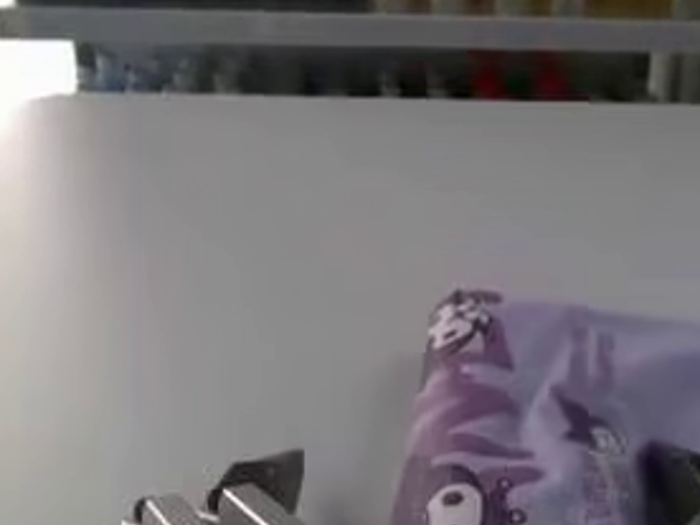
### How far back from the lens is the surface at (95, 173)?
Around 431 mm.

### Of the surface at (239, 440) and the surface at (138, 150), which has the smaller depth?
The surface at (239, 440).

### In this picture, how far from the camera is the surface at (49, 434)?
Around 266 mm.

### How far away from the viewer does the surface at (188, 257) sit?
Around 358 mm.

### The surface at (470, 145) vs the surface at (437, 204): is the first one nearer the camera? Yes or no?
No.

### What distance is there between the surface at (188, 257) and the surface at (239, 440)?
Around 117 mm.

